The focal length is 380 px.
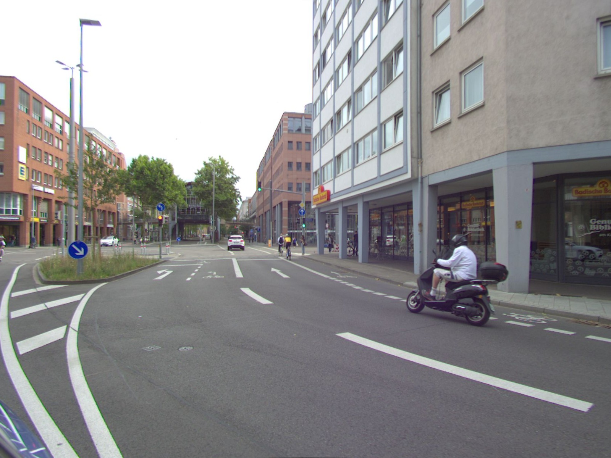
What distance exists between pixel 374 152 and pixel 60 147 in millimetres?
64712

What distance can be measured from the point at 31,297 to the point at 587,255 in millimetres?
15592

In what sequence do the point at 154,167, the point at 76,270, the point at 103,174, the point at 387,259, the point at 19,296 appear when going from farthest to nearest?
the point at 154,167 → the point at 387,259 → the point at 103,174 → the point at 76,270 → the point at 19,296

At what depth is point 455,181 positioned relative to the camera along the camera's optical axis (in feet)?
42.9

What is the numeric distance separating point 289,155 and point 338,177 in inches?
1383

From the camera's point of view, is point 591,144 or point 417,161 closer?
point 591,144

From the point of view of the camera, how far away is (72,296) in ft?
31.8

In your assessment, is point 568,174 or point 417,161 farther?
point 417,161

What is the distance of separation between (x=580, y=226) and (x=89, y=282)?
16.8 m

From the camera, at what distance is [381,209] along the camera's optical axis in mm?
25900

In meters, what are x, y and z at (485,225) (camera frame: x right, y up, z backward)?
(7.34, 0.13, -15.43)

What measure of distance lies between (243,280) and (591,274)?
11.2 metres

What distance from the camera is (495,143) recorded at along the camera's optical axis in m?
10.7

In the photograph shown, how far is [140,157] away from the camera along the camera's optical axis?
71.3 meters

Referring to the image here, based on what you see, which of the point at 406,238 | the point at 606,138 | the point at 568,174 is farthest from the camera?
the point at 406,238

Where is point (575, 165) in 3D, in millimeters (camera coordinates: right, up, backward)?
(7750, 1761, -10854)

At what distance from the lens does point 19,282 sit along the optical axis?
43.2 feet

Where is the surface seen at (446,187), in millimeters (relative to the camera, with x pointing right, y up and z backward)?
(5699, 1649, -15362)

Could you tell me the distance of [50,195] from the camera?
61130 millimetres

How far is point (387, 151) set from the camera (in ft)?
55.4

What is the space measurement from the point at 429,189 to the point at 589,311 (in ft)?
23.8

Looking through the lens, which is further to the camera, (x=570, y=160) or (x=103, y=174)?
(x=103, y=174)

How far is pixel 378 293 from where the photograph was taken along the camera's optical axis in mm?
10896
